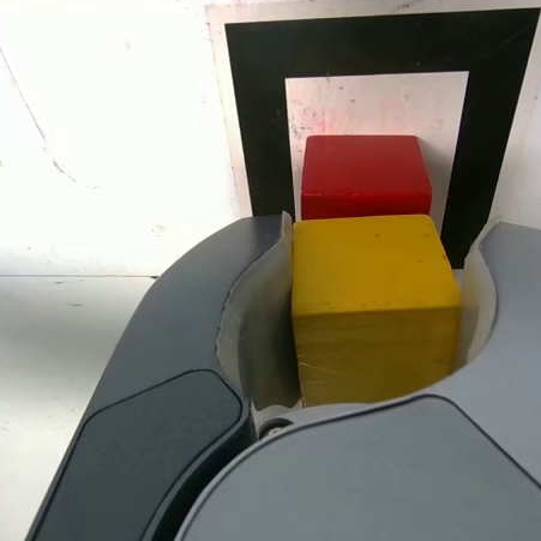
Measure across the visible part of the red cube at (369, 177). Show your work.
Actual span ≈ 4.0 cm
Edge pixels: (302, 177), (427, 177)
Span in pixels = 427 − 302 = 125 px
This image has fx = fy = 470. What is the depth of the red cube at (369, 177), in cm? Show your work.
Depth = focal length × actual span / span in pixels = 470 × 4.0 / 125 = 15.0 cm
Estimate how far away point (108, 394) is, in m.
0.07
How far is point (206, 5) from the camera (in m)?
0.14
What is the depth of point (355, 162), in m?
0.16
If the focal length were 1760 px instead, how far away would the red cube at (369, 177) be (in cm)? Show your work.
Depth = focal length × actual span / span in pixels = 1760 × 4.0 / 125 = 56.3 cm
